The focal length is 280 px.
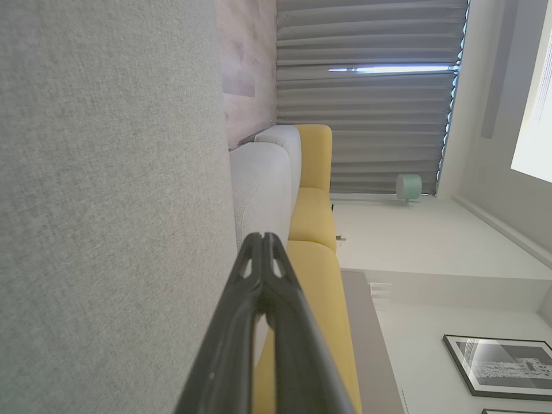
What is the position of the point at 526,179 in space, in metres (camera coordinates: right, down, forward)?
(2.192, -0.239, 2.504)

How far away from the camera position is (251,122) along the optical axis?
7.210 feet

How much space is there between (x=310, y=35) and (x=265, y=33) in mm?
912

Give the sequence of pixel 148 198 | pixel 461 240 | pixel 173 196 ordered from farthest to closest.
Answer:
pixel 461 240, pixel 173 196, pixel 148 198

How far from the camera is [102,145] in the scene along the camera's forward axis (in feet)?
0.50

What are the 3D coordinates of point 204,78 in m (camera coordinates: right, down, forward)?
(-0.079, -0.141, 0.308)

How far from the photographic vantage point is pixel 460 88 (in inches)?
127.50

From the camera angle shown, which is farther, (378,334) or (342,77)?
(342,77)

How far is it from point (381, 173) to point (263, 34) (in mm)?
2172

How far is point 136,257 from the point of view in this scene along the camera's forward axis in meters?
0.18

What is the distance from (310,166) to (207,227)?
2.59 m

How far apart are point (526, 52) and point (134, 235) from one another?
3.66 metres

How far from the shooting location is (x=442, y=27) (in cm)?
310.0

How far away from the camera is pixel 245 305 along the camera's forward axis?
7.1 cm

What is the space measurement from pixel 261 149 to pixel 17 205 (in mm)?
1218

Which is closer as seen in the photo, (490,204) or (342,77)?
(490,204)

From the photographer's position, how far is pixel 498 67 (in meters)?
2.97

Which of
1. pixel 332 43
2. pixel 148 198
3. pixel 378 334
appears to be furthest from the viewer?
pixel 332 43

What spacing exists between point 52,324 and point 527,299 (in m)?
2.66

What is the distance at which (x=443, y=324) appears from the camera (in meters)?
1.87

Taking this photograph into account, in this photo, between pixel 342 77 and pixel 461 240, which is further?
pixel 342 77

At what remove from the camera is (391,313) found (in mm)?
1966

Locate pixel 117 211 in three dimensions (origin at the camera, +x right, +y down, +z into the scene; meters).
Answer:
(-0.096, 0.003, 0.164)
